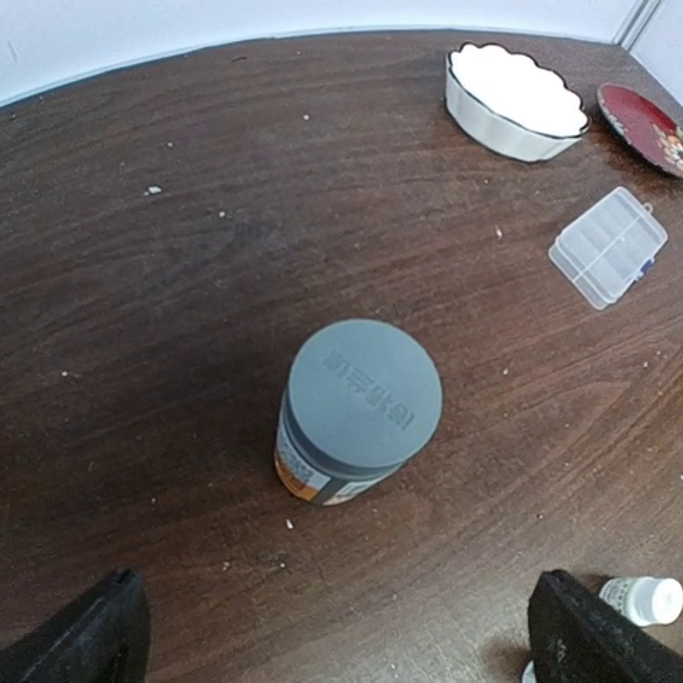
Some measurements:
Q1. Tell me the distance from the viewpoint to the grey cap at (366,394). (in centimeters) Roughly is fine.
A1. 15 cm.

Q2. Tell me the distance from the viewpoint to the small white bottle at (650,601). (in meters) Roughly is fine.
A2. 0.19 m.

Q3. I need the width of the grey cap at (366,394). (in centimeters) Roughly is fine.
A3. 5 cm.

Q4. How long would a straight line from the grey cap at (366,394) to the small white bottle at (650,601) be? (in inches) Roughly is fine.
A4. 8 in.

